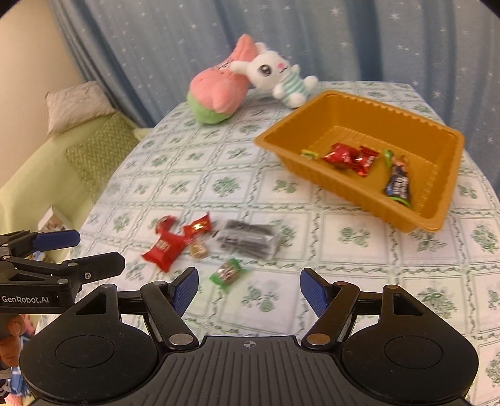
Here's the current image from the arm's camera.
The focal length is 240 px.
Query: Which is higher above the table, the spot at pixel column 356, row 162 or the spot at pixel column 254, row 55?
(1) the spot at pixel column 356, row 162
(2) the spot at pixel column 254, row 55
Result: 2
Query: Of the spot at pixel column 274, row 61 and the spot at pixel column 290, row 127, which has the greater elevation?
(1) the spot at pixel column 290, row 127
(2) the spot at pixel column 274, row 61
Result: 2
